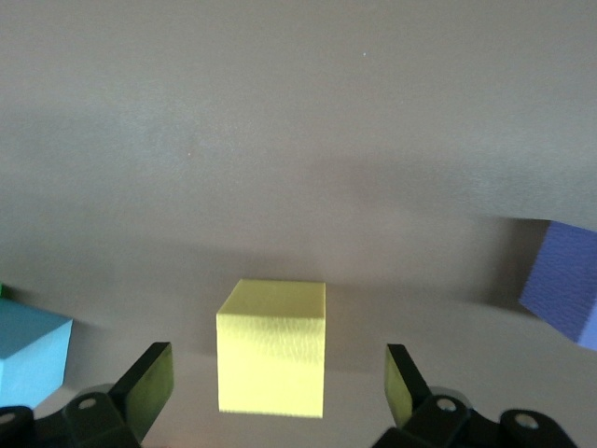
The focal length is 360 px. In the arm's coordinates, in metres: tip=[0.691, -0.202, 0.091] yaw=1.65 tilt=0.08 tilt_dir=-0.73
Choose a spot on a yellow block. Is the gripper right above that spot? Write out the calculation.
Yellow block: at (271, 348)
Spot straight below the gripper: (286, 331)
Gap right in the picture ≈ -0.009 m
Gap up in the picture ≈ -0.010 m
Picture right, in the arm's axes = (cos(yaw), sin(yaw)) = (cos(1.65), sin(1.65)) = (-0.079, 0.997)
Picture up, in the arm's axes = (-sin(yaw), cos(yaw)) = (-0.997, -0.079)
Move = gap right · picture right + gap up · picture up = -0.009 · (-0.079, 0.997) + (-0.010) · (-0.997, -0.079) = (0.011, -0.008) m
New position = tip + move = (0.691, -0.202) + (0.011, -0.008) = (0.702, -0.210) m
Length of the move = √(0.011² + (-0.008)²) = 0.014 m
Lined up (within 0.02 m)? 0.014 < 0.02, so yes
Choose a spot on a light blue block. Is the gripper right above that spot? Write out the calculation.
Light blue block: at (30, 353)
Spot straight below the gripper: (286, 331)
Gap right in the picture ≈ -0.174 m
Gap up in the picture ≈ -0.028 m
Picture right, in the arm's axes = (cos(yaw), sin(yaw)) = (cos(1.65), sin(1.65)) = (-0.079, 0.997)
Picture up, in the arm's axes = (-sin(yaw), cos(yaw)) = (-0.997, -0.079)
Move = gap right · picture right + gap up · picture up = -0.174 · (-0.079, 0.997) + (-0.028) · (-0.997, -0.079) = (0.042, -0.171) m
New position = tip + move = (0.691, -0.202) + (0.042, -0.171) = (0.733, -0.373) m
Length of the move = √(0.042² + (-0.171)²) = 0.176 m
Lined up (within 0.02 m)? 0.176 ≥ 0.02, so no
